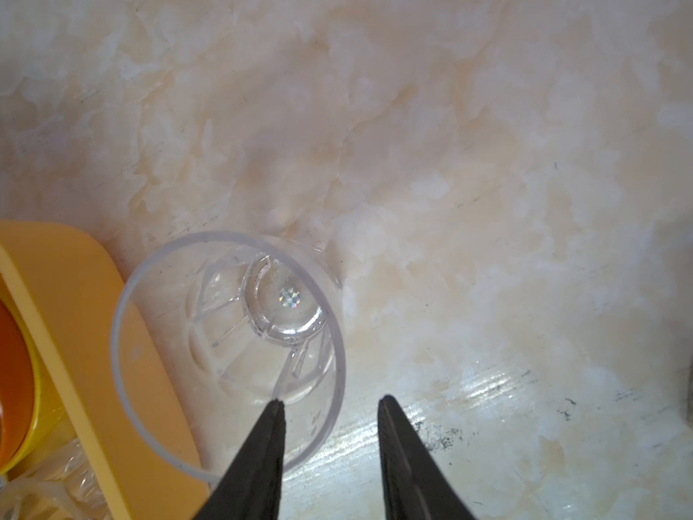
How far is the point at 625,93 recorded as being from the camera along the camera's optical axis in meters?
0.158

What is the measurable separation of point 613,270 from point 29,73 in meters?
0.382

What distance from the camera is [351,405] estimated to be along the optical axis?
0.192 meters

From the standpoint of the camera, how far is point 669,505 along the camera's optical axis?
0.186 metres

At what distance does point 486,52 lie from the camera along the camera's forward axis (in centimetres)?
15.9

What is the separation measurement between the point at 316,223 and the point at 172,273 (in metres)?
0.103

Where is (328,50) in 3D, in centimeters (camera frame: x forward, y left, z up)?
(16.4, 1.1, 11.5)

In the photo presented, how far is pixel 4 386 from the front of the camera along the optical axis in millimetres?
121

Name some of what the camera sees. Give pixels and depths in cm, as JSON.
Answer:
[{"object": "plastic bin", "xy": [75, 278], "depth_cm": 14.4}]

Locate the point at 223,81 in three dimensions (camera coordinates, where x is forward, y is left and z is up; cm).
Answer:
(17.1, 7.6, 10.3)

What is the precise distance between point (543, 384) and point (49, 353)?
253 millimetres

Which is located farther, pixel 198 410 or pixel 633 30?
pixel 198 410

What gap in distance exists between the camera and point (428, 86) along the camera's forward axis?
6.44 inches

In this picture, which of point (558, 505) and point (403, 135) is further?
point (558, 505)

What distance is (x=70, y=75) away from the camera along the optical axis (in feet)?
0.581

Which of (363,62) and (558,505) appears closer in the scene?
(363,62)

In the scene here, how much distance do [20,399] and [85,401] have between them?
0.035 m

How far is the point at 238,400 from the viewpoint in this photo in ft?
0.647
